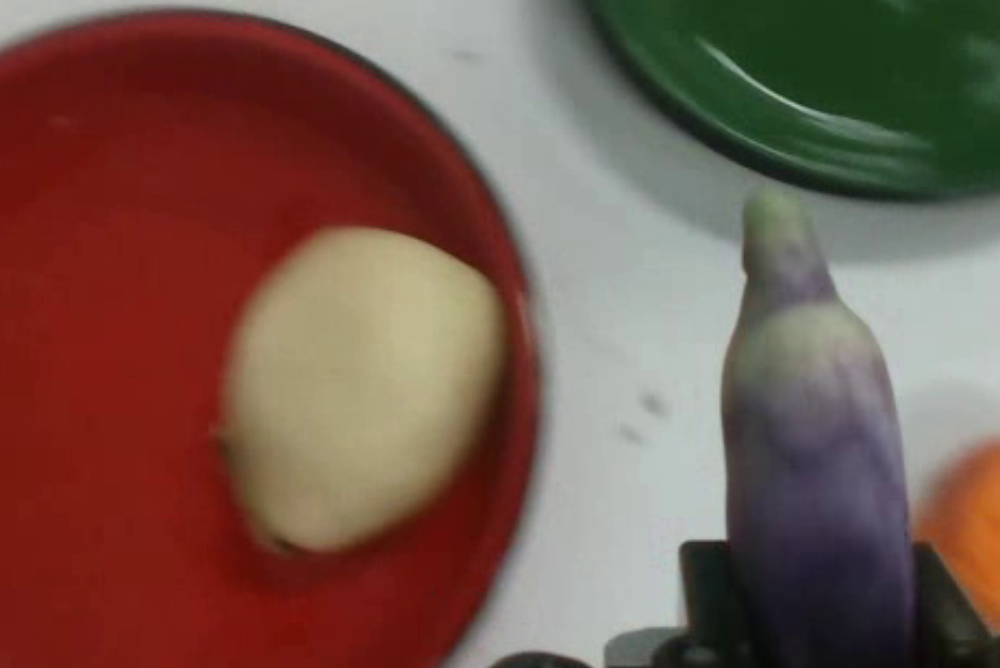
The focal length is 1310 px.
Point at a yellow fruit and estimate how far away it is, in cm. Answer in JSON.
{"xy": [357, 412], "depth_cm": 34.8}
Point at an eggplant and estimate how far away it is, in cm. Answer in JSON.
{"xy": [820, 486], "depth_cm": 14.5}
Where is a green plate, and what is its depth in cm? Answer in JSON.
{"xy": [940, 33], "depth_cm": 40.5}
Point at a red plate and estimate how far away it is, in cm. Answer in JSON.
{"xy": [29, 294], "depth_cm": 41.9}
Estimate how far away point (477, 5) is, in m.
0.426
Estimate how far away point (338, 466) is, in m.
0.351
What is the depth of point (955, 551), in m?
0.342
